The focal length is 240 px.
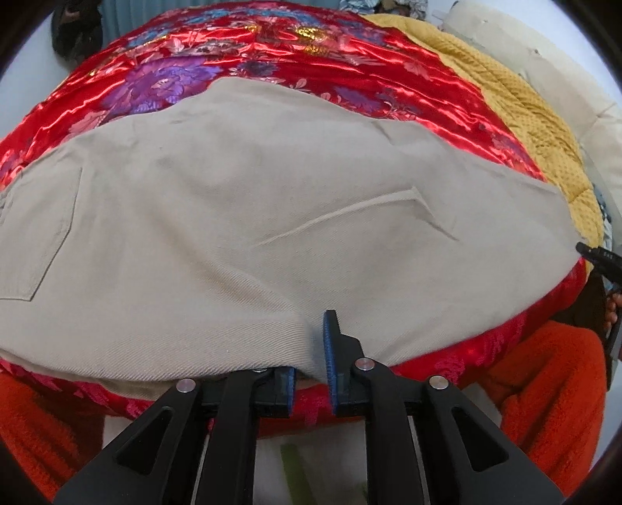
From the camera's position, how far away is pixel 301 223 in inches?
5.65

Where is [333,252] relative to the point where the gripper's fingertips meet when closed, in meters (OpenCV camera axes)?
(0.015, -0.038, 0.009)

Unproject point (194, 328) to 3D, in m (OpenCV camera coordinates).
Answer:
(-0.049, 0.030, 0.091)

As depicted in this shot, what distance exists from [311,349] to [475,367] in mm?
144

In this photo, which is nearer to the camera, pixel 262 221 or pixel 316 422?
pixel 316 422

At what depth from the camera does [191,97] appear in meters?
0.17

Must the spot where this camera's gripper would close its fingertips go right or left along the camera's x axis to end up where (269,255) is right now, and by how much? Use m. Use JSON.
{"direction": "left", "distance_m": 0.021}

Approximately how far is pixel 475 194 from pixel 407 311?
16.5 cm

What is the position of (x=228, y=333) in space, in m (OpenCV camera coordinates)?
(-0.032, 0.031, 0.089)

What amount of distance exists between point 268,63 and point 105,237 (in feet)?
1.06

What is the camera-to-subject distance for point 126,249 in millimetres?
112

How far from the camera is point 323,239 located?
0.464 ft

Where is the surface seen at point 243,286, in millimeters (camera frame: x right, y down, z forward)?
(-31, 14, 113)

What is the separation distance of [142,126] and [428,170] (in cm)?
27.1

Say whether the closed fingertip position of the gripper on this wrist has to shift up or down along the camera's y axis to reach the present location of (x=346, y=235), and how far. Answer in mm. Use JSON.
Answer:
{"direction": "up", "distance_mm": 48}

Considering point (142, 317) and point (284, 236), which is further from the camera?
point (284, 236)

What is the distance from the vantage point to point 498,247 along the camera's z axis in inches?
6.82

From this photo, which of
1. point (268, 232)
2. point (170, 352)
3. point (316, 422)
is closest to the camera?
point (170, 352)

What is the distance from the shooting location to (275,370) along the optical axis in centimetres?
7.9

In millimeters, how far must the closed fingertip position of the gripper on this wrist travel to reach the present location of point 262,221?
63

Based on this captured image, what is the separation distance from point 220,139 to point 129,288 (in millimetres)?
129

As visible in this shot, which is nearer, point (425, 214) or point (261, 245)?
point (261, 245)

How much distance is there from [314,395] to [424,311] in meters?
0.09

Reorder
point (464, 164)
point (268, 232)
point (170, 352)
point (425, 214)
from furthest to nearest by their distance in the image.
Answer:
point (464, 164)
point (425, 214)
point (268, 232)
point (170, 352)

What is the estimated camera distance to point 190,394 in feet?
0.20

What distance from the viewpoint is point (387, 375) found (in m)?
0.07

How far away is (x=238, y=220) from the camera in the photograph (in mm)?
136
